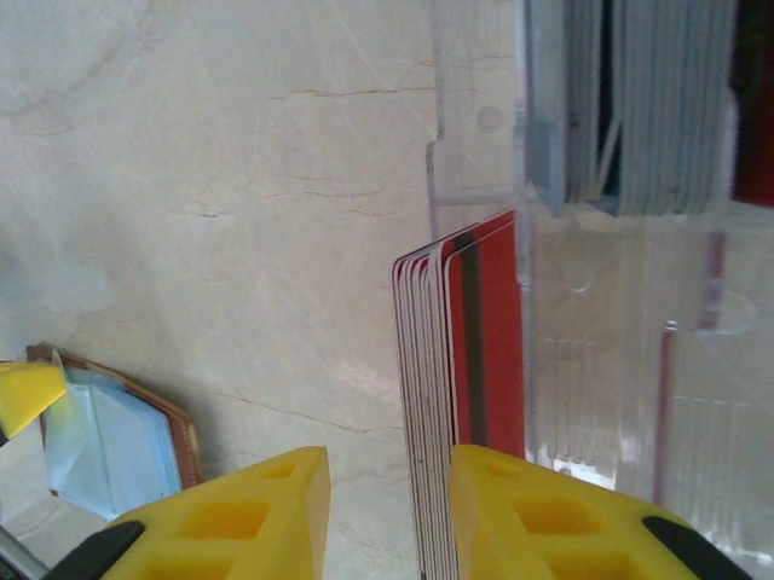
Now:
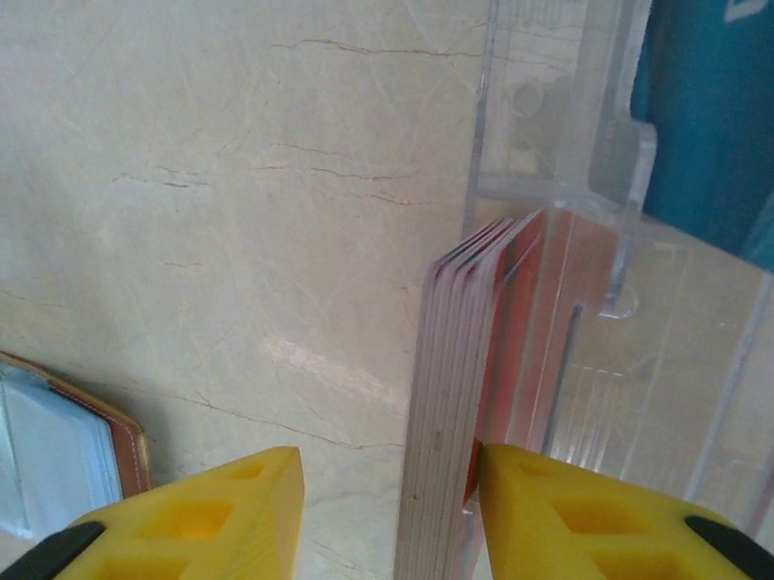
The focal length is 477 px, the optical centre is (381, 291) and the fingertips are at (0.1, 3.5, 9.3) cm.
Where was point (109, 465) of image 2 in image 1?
[169, 454]
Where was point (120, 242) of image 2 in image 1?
[172, 265]
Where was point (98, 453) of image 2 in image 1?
[161, 444]
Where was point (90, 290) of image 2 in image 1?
[152, 307]
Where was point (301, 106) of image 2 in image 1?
[293, 144]
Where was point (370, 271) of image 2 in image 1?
[356, 273]
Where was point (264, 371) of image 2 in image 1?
[284, 367]
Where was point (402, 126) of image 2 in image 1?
[368, 151]
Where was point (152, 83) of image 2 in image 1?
[187, 138]
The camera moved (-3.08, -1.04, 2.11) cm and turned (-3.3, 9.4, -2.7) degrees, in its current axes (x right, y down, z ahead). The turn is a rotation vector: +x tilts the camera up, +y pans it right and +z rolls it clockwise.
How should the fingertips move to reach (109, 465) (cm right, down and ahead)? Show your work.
Same point in image 1: (169, 454)
Lens distortion: small
Corrected for the turn = (169, 454) rotated by (3.3, -9.4, 2.7) degrees = (64, 425)
Disparity in x = 64 - 109 = -45 px
Pixels from centre = 64 - 381 = -317 px
Depth = (focal length × move right - pixels from centre × move ahead) / disparity = (477 × (-3.08) - (-317) × 2.11) / (-45) = (-1469.16 - (-668.87)) / (-45) = -800.29 / (-45) = 17.8 cm
Right of the camera ≈ -10.3 cm
Down from the camera ≈ 6.6 cm
Offset = (right, down, depth) - fingertips = (-10.3, 6.6, 17.8) - (0.1, 3.5, 9.3) = (-10.4, 3.1, 8.5) cm
Is that point where the fingertips would close? no
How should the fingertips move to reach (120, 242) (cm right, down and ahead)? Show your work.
Same point in image 1: (172, 265)
Lens distortion: small
Corrected for the turn = (172, 265) rotated by (3.3, -9.4, 2.7) degrees = (71, 221)
Disparity in x = 71 - 120 = -49 px
Pixels from centre = 71 - 381 = -310 px
Depth = (focal length × move right - pixels from centre × move ahead) / disparity = (477 × (-3.08) - (-310) × 2.11) / (-49) = (-1469.16 - (-654.1)) / (-49) = -815.06 / (-49) = 16.6 cm
Right of the camera = (x - centre x) × depth / focal length = (120 - 381) × 16.6 / 477 = -9.1 cm
Down from the camera = (y - centre y) × depth / focal length = (242 - 291) × 16.6 / 477 = -1.7 cm
Offset = (right, down, depth) - fingertips = (-9.1, -1.7, 16.6) - (0.1, 3.5, 9.3) = (-9.2, -5.2, 7.3) cm
Is that point where the fingertips would close? no
